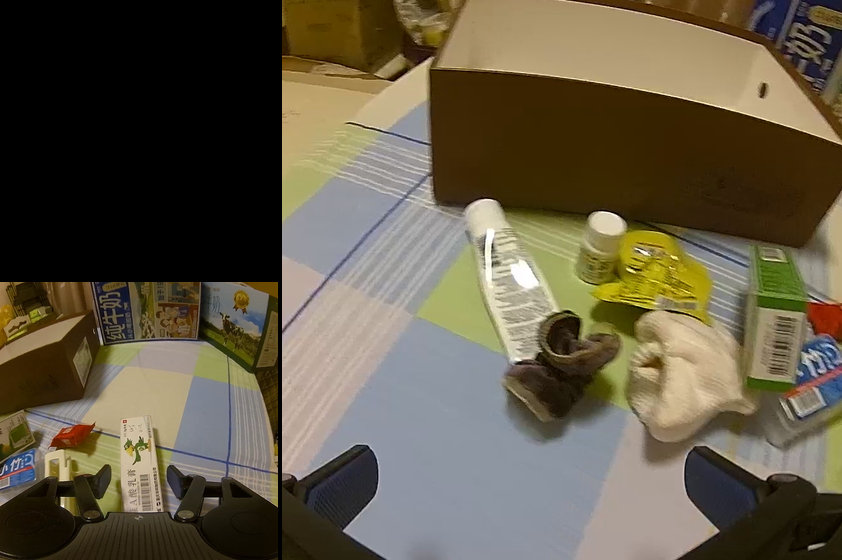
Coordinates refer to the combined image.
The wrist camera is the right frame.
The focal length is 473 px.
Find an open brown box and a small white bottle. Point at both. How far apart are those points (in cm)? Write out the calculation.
Open brown box: at (607, 143), depth ≈ 31.1 cm
Small white bottle: at (600, 244), depth ≈ 30.5 cm
Gap across the image ≈ 7.6 cm
Depth gap = 31.1 - 30.5 = 0.6 cm
Total distance = sqrt(gap across the image^2 + depth gap^2) = sqrt(7.6^2 + 0.6^2) = 7.6 cm
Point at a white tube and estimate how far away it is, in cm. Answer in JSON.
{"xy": [509, 279], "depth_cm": 30.7}
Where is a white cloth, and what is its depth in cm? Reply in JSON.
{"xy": [686, 377], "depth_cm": 23.5}
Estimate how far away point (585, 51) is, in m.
0.466
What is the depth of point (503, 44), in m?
0.462
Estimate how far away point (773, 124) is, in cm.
28.1
